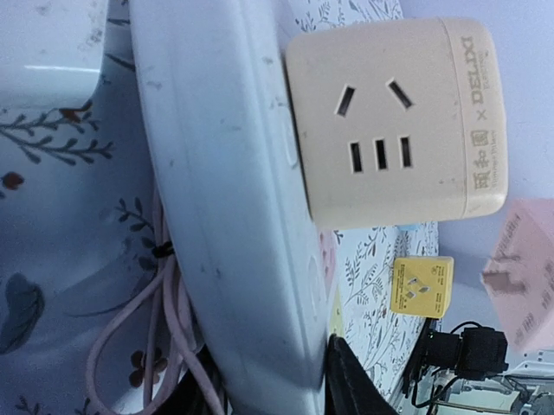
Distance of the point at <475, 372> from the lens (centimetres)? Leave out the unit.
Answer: 33.1
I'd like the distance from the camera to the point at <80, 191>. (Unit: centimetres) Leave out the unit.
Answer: 7.6
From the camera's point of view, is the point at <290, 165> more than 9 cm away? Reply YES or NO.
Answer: NO
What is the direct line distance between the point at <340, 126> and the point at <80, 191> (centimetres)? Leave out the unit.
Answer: 7.6
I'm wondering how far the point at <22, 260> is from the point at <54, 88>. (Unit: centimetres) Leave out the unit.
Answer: 5.2
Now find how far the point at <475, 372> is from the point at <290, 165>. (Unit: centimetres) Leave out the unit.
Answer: 48.9
